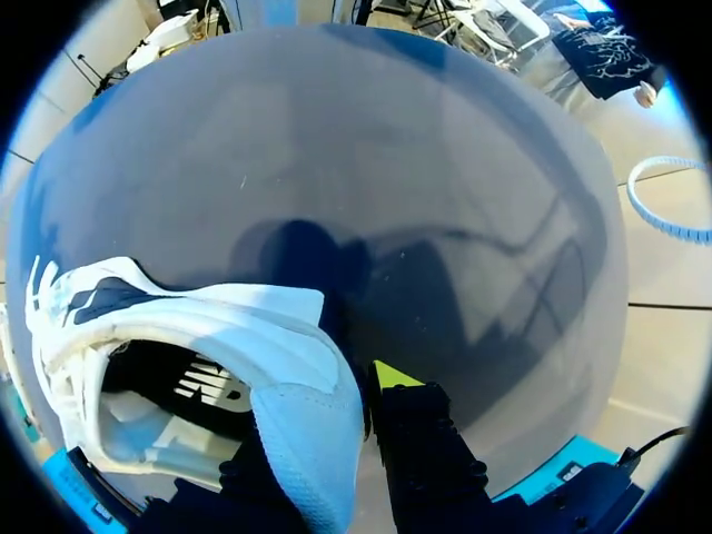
Q1. If I drew a straight line from the spot at pixel <480, 208> to the spot at pixel <526, 323>, how long would it be, in cm?
A1. 11.9

Q2. Estimate the true distance between the spot at pixel <316, 107> and the spot at pixel <274, 205>. I need it in cm.
A2. 8.8

Q3. Roughly how far is the spot at pixel <310, 279> from the spot at pixel <407, 132> in the actual scene, in cm?
A3. 13.5

Q4. From this vantage point, how far off is the spot at pixel <274, 205>, in cm?
A4. 14.3

Q5. Find the distance between the spot at pixel <474, 191> and the camera. I need it in cm.
A5. 16.8

